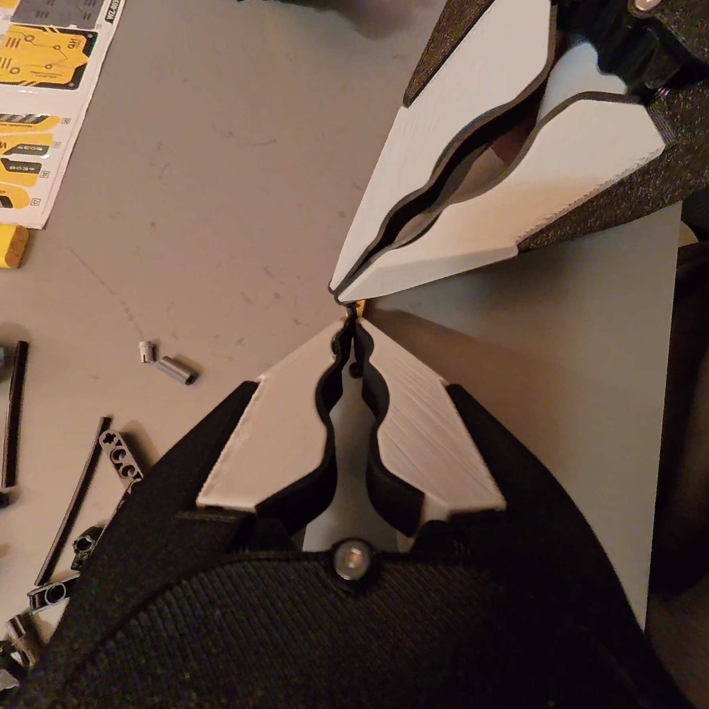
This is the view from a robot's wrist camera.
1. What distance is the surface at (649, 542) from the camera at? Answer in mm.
I'd estimate 138 millimeters.
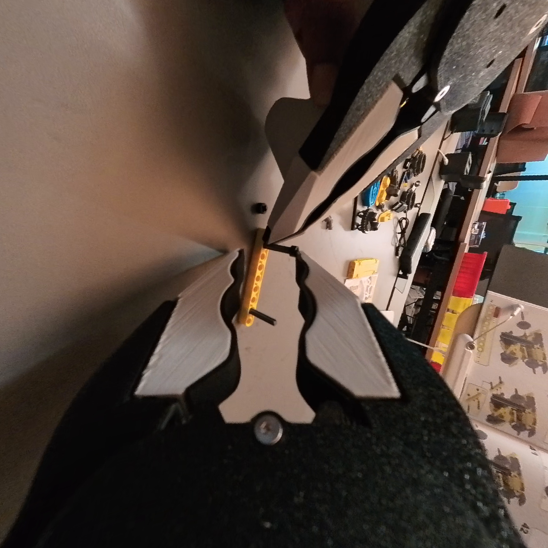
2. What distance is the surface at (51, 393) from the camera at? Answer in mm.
I'd estimate 101 millimeters.
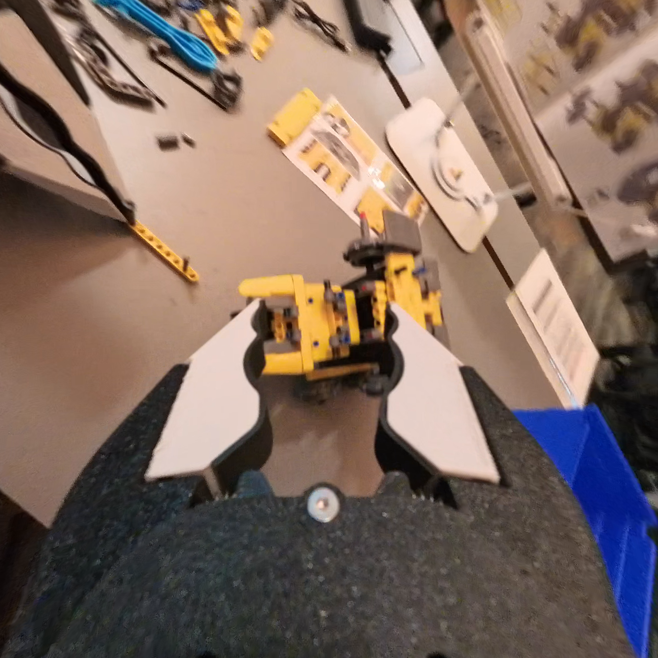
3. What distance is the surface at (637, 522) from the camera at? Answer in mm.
I'd estimate 378 millimeters.
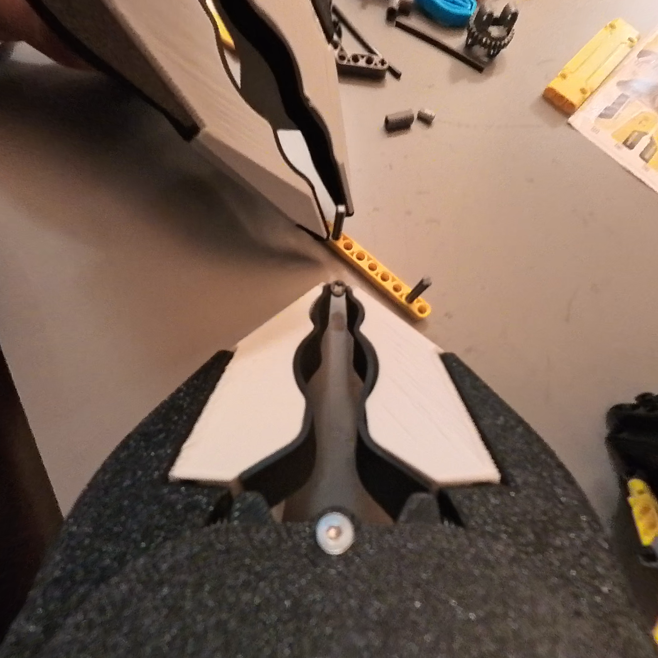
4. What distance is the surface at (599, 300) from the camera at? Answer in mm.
I'd estimate 176 millimeters.
